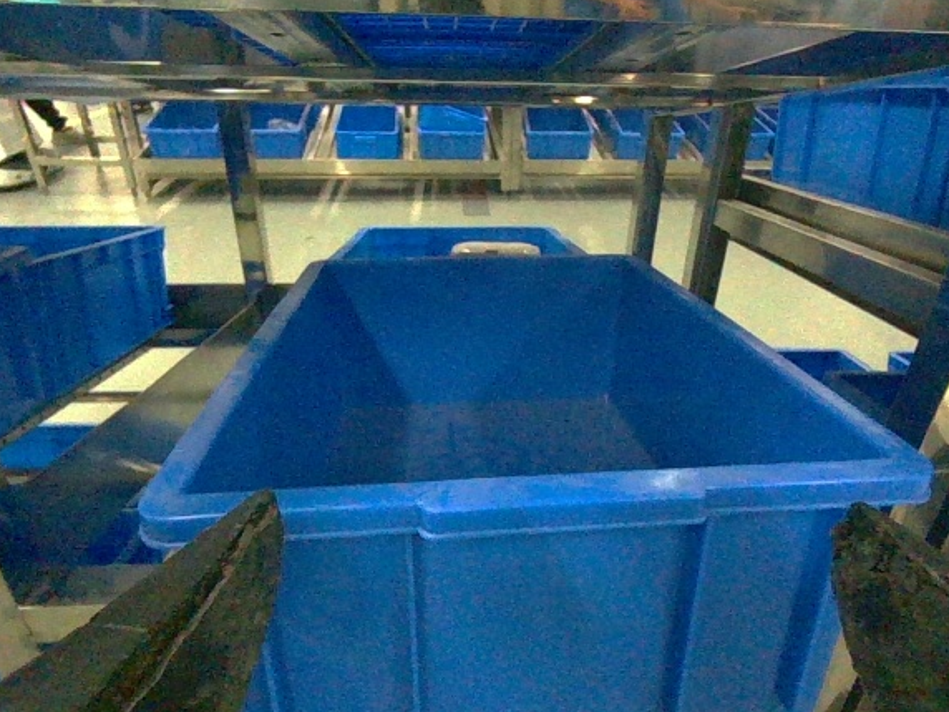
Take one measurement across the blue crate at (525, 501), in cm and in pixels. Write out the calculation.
Actual size: about 33.3 cm
Endpoints: (141, 510), (926, 493)
Size in the image = sqrt((926 - 141)^2 + (510 - 493)^2) = 785 px
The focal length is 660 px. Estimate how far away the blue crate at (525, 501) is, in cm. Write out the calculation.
Depth = focal length * actual size / size in the image = 660 * 33.3 / 785 = 28.0 cm
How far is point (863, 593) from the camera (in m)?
0.091
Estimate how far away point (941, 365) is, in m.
0.431
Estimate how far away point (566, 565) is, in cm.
28.6
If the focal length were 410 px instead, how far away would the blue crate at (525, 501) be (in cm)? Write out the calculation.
Depth = focal length * actual size / size in the image = 410 * 33.3 / 785 = 17.4 cm
